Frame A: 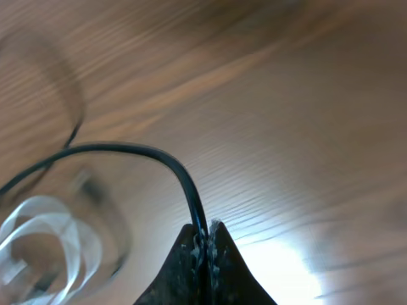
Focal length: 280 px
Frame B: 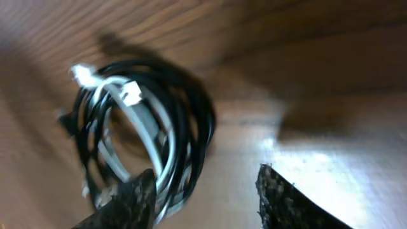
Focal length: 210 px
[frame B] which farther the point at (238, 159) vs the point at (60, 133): the point at (60, 133)
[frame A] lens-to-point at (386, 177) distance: 28.0 centimetres
